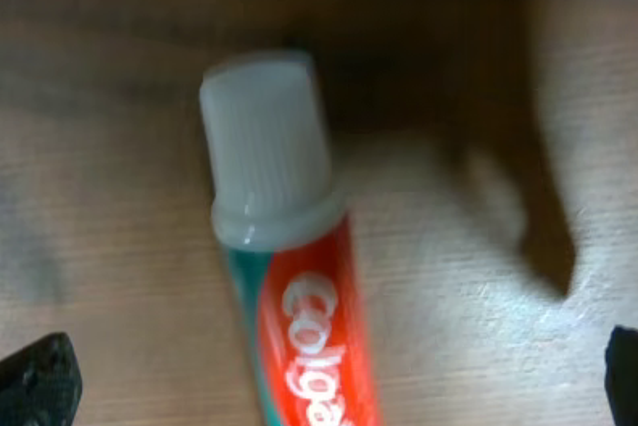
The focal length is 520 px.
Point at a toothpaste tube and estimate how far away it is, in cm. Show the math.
Position in the image: (279, 204)
Edges: (233, 274), (351, 252)
Size in pixels = √((351 − 233)² + (274 − 252)²) = 120 px
Actual size ≈ 1.9 cm
Distance = focal length × actual size / size in pixels = 520 × 1.9 / 120 = 8.2 cm
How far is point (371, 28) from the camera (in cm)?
8.5
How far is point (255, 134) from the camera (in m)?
0.074
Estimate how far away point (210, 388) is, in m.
0.119
